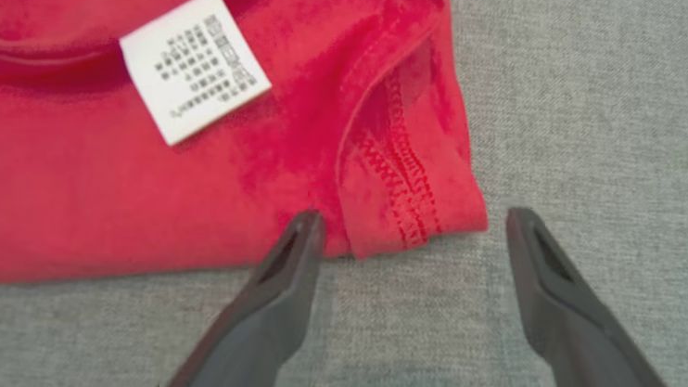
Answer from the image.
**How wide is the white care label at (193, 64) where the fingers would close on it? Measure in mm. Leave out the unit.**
26

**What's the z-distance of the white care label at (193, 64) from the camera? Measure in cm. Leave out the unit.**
10.2

